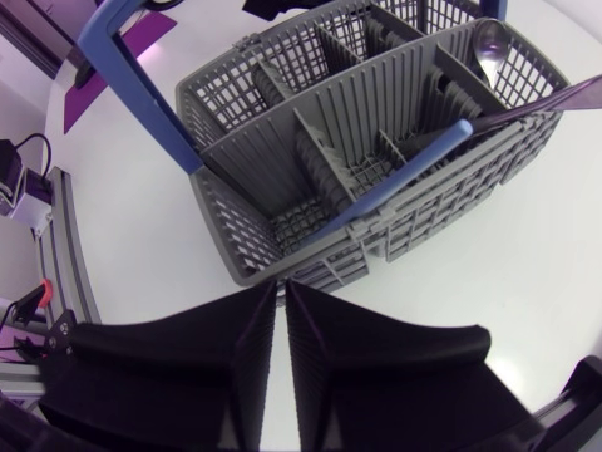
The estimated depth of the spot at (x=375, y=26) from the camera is 17.2 cm.
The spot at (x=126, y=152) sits 34.1 cm from the camera.
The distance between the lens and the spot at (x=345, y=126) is 17.4 cm.
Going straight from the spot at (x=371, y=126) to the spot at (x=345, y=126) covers 2.2 cm.
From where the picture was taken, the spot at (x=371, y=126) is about 18.3 cm away.
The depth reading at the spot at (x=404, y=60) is 14.0 cm.
